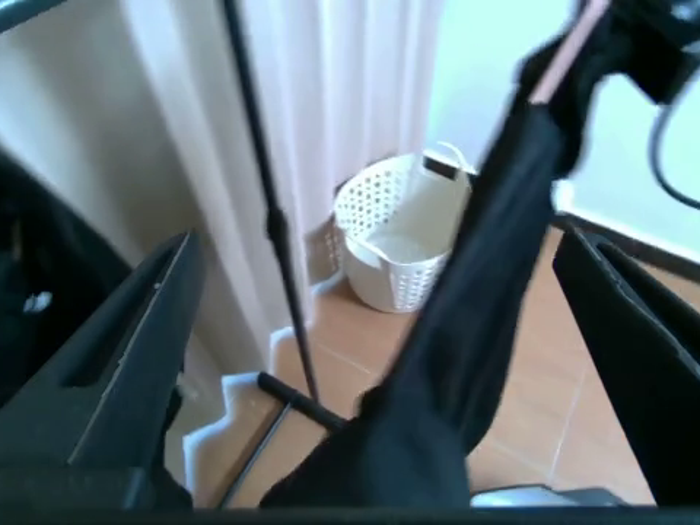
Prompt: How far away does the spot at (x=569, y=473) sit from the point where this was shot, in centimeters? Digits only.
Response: 120.7

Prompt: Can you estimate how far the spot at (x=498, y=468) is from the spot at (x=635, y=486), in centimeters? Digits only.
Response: 33.5

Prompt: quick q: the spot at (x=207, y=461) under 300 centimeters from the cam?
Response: Yes

